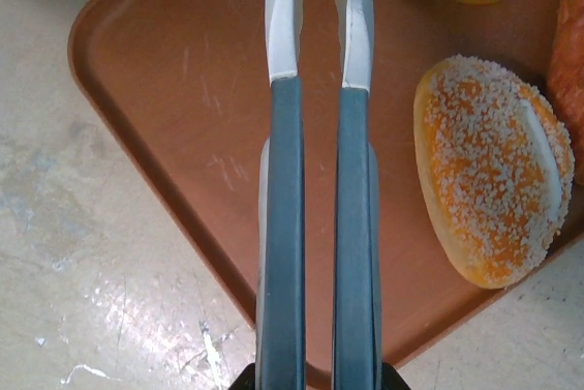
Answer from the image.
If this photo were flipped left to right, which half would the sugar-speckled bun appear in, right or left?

left

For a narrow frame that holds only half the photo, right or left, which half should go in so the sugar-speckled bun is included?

right

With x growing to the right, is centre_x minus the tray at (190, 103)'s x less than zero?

no

